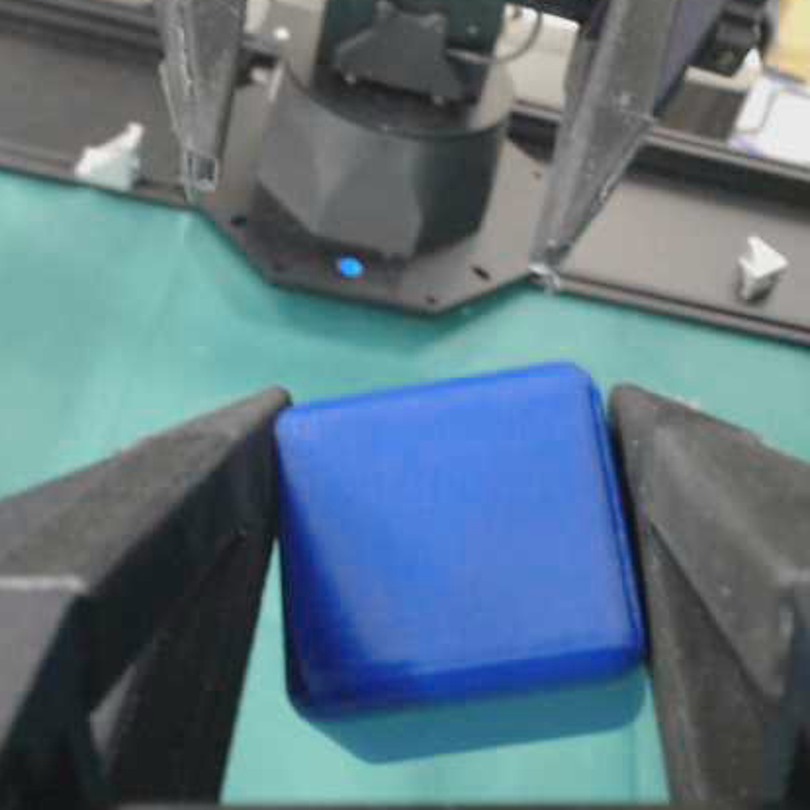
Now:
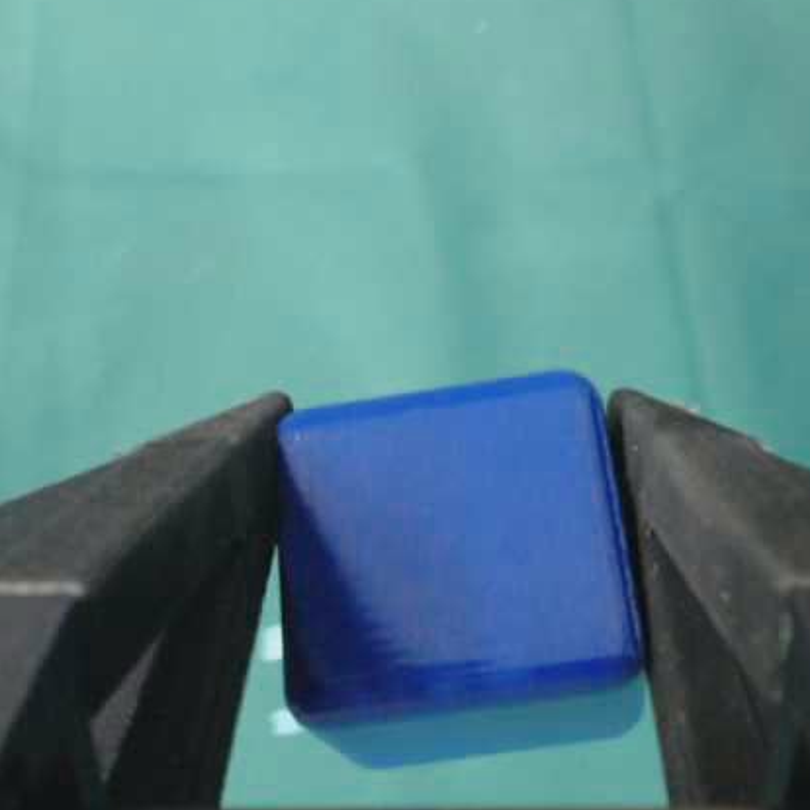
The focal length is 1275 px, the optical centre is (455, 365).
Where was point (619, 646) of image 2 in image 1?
moved
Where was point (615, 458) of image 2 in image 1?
on the gripper
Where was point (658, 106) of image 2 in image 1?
hidden
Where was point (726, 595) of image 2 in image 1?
on the gripper
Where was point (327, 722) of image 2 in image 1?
moved
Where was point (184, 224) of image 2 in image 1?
hidden
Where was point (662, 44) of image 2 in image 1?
hidden
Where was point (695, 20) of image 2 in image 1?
hidden
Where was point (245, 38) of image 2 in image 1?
hidden
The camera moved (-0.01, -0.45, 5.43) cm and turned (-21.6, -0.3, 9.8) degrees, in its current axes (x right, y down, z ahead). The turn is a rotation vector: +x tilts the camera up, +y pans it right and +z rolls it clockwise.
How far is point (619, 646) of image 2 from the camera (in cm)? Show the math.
Match in image 1: it moved, so can't triangulate
Depth ≈ 13.5 cm
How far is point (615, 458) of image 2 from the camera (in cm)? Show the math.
Match in image 1: it moves with the camera, so can't triangulate
Depth ≈ 14.1 cm
